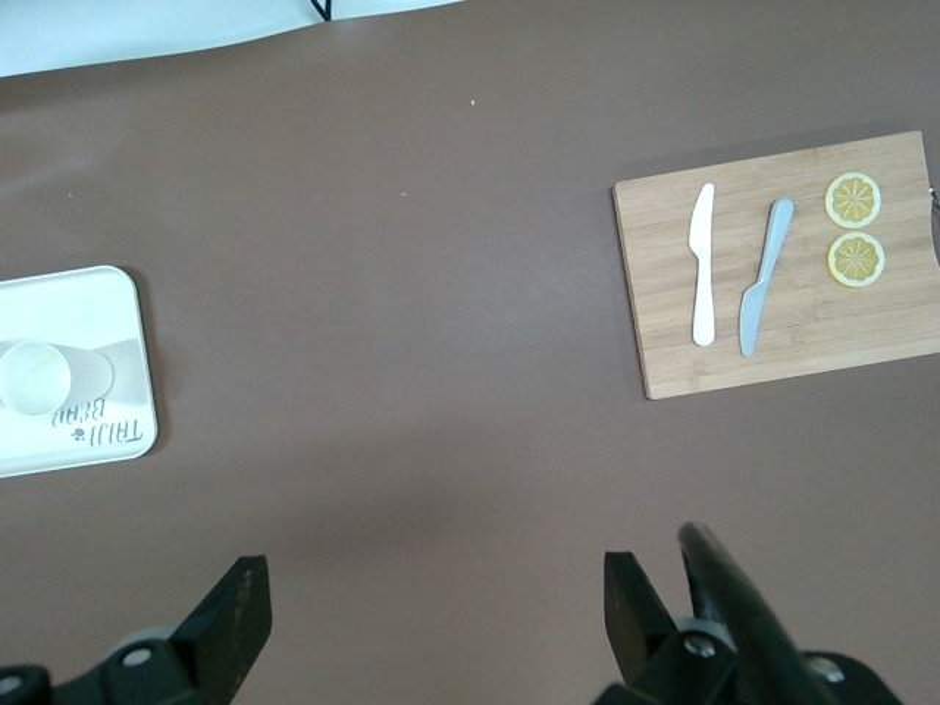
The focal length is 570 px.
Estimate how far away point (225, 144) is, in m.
0.639
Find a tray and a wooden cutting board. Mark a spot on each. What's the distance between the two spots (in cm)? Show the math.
Tray: pixel (103, 344), depth ≈ 64.3 cm
Wooden cutting board: pixel (661, 293), depth ≈ 61.3 cm
Offset in the image plane ≈ 62.7 cm
Depth offset = 64.3 - 61.3 = 3.0 cm
Straight-line distance = sqrt(offset in the image plane^2 + depth offset^2) = sqrt(62.7^2 + 3.0^2) = 62.8 cm
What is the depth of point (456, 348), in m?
0.634
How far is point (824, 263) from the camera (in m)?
0.607
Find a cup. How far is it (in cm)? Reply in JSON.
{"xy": [31, 378], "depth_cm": 58.0}
